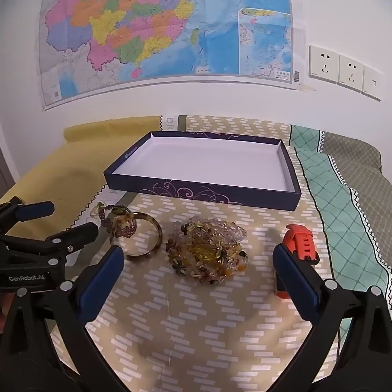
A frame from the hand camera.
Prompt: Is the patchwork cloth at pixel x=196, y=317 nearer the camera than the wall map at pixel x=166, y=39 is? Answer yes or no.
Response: Yes.

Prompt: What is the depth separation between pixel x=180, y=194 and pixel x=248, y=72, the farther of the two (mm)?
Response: 99

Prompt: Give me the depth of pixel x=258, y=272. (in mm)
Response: 168

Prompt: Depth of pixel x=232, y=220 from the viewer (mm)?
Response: 229

